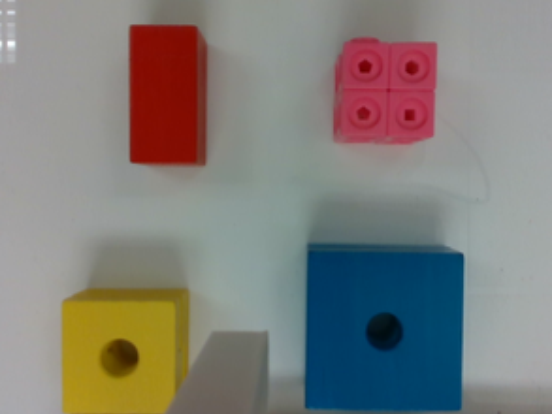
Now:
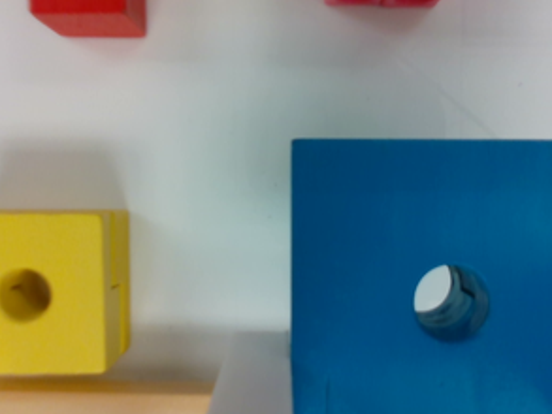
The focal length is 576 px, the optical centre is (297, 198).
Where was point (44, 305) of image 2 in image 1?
[131, 364]
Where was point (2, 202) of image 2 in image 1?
[97, 283]
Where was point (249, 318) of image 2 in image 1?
[276, 372]
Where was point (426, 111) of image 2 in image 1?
[411, 220]
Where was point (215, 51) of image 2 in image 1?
[255, 175]
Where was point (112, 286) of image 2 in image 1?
[178, 350]
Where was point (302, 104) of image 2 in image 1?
[318, 214]
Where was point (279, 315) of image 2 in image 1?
[299, 370]
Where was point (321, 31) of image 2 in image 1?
[333, 161]
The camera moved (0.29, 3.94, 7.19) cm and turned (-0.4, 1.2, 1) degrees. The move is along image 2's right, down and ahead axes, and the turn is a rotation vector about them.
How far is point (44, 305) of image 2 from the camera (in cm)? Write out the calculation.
In image 1: (131, 364)
Lens distortion: small
Without the rotation = (131, 364) rotated by (0.4, -1.2, -1) degrees = (121, 364)
Shift in x = 121 - 44 = 77 px
Pixels from centre = 121 - 297 = -176 px
Depth = (focal length * move right - pixels from centre * move ahead) / shift = (576 * 0.29 - (-176) * 7.19) / 77 = (167.04 - (-1265.44)) / 77 = 1432.48 / 77 = 18.6 cm
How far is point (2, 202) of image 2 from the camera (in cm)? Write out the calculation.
In image 1: (97, 283)
Lens distortion: small
Without the rotation = (97, 283) rotated by (0.4, -1.2, -1) degrees = (85, 283)
Shift in x = 85 - 2 = 83 px
Pixels from centre = 85 - 297 = -212 px
Depth = (focal length * move right - pixels from centre * move ahead) / shift = (576 * 0.29 - (-212) * 7.19) / 83 = (167.04 - (-1524.28)) / 83 = 1691.32 / 83 = 20.4 cm
